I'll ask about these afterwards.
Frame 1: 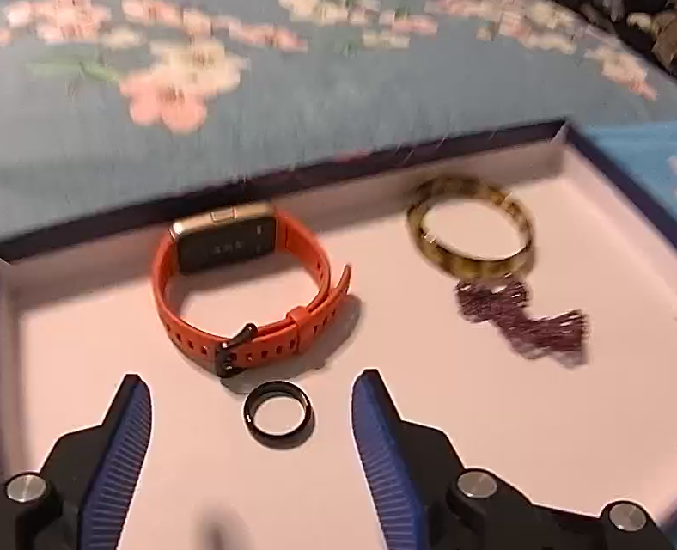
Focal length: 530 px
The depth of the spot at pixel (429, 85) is 49.4 centimeters.
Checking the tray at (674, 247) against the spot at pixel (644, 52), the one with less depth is the tray at (674, 247).
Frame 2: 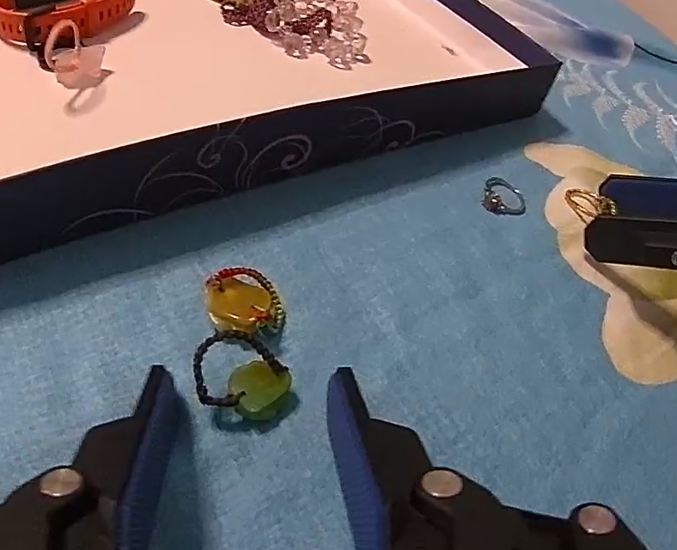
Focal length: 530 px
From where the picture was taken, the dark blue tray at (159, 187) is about 14.6 centimeters away.
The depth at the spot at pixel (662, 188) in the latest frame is 19.6 centimeters.
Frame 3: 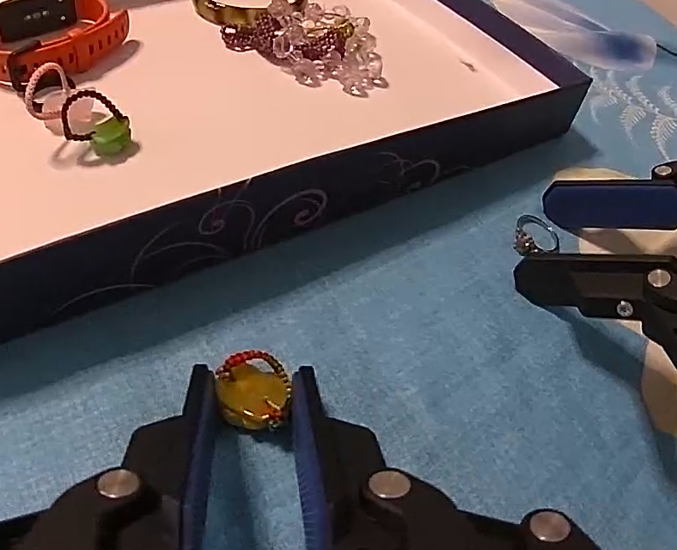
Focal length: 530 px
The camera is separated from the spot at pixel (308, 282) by 15.4 centimeters.
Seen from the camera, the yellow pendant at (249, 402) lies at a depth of 12.0 centimeters.
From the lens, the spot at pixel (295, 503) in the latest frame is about 11.5 centimeters away.
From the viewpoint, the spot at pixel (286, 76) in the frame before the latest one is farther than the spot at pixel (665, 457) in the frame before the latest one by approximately 7.0 centimeters.
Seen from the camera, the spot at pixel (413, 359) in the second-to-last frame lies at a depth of 14.8 centimeters.
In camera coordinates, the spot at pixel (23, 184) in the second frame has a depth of 11.6 centimeters.
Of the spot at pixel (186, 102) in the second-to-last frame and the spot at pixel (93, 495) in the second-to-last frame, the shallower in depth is the spot at pixel (93, 495) in the second-to-last frame.
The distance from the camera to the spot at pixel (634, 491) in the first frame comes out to 15.9 centimeters.
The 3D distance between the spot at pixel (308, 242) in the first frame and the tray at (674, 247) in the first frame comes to 18.1 centimeters.
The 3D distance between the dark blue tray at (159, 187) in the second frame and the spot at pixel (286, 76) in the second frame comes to 9.8 centimeters.
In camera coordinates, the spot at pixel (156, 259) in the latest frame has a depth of 13.2 centimeters.
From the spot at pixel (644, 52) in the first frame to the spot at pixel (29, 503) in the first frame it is 165.9 centimeters.
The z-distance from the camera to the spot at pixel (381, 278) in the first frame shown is 21.4 centimeters.
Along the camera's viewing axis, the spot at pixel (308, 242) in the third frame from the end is 19.8 centimeters out.
